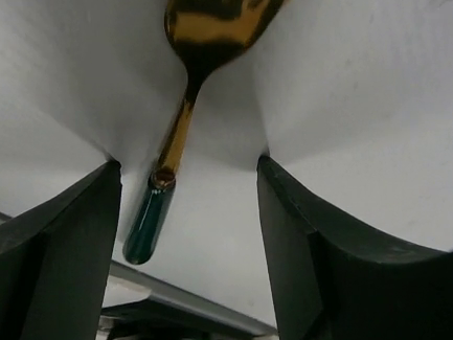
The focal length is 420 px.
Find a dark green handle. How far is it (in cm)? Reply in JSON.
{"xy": [143, 235], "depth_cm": 17.7}
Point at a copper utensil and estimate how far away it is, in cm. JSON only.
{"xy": [218, 16], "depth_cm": 9.5}
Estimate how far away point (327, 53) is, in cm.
10.5
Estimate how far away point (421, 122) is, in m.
0.129
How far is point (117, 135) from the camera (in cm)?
13.3
